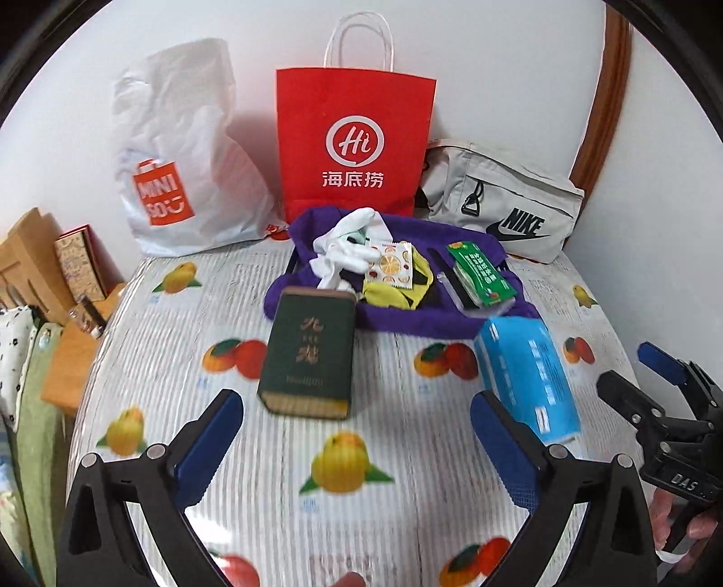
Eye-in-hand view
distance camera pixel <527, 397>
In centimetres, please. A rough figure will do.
23 centimetres or so.
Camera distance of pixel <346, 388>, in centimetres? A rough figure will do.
Its depth is about 22 centimetres.
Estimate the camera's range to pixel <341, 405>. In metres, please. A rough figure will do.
Looks like 0.22 metres.
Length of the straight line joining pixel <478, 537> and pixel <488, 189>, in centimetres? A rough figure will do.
Somewhere around 49 centimetres.
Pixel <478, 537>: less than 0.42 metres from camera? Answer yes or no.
Yes.
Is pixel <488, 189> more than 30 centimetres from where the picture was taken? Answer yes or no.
Yes.
